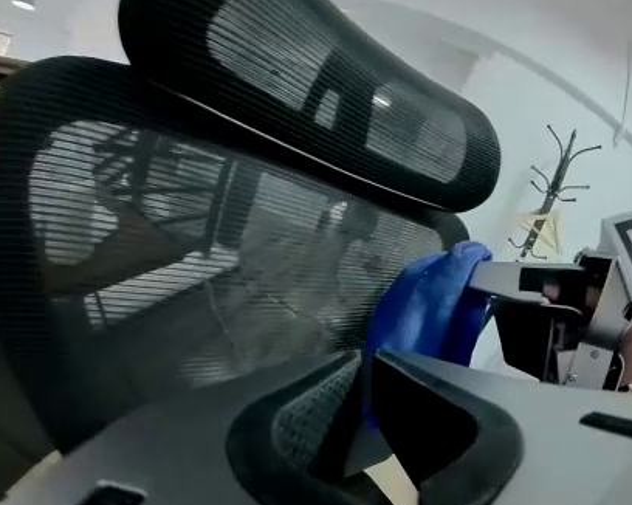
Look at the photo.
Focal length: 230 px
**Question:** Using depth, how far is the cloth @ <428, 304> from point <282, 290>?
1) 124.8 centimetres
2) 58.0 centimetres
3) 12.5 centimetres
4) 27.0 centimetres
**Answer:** 3

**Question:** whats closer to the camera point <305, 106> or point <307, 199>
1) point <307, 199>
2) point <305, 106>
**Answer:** 2

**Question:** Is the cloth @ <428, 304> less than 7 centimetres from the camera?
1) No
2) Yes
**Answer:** 1

